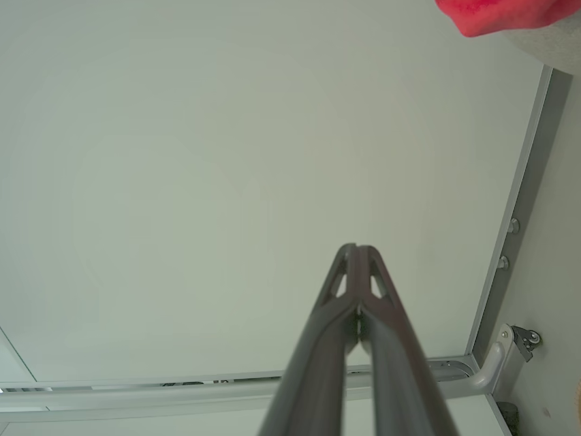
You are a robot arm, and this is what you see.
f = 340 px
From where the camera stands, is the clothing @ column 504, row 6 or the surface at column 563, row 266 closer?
The clothing @ column 504, row 6 is closer.
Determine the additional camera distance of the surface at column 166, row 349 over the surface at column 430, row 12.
The surface at column 166, row 349 is farther by 14.3 inches.
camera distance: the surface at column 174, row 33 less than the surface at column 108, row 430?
Yes.
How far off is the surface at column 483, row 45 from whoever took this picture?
That's 20.8 inches.
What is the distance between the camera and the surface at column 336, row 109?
I'd say 23.7 inches.
